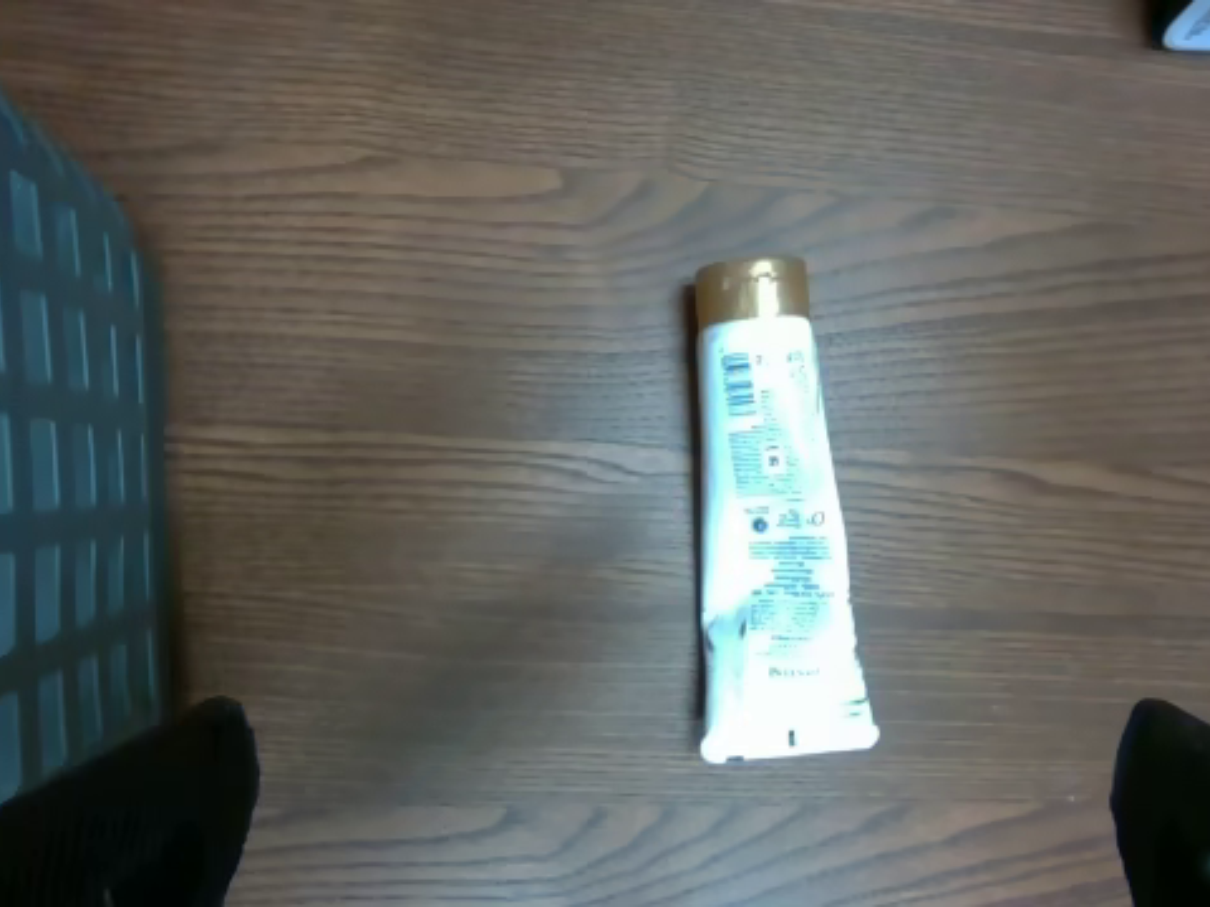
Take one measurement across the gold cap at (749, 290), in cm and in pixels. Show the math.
Actual size ≈ 4.5 cm
Endpoints: (695, 297), (805, 284)
Size in pixels = √((805 − 695)² + (297 − 284)²) = 111 px
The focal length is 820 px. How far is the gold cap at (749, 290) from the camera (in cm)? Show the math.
Depth = focal length × actual size / size in pixels = 820 × 4.5 / 111 = 33.2 cm
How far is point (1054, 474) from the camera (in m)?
0.391
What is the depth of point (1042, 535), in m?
0.389
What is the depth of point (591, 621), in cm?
36.2
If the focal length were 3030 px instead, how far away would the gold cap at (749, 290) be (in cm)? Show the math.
Depth = focal length × actual size / size in pixels = 3030 × 4.5 / 111 = 122.8 cm
